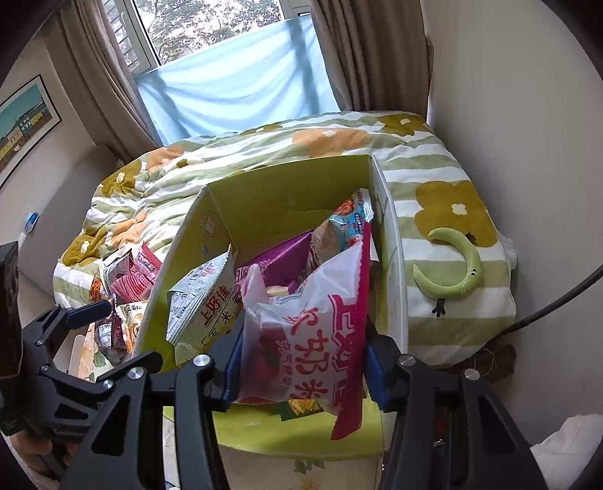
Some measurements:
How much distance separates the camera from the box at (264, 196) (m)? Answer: The z-distance from the camera to the box at (264, 196) is 0.333 meters.
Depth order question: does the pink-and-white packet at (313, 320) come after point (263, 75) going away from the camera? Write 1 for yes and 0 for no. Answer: 0
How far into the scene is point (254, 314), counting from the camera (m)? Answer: The camera depth at point (254, 314) is 0.090 meters.
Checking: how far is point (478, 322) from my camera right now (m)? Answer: Judging by eye, point (478, 322) is 0.398 meters from the camera.
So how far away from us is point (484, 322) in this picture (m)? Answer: Seen from the camera, point (484, 322) lies at a depth of 0.392 meters.
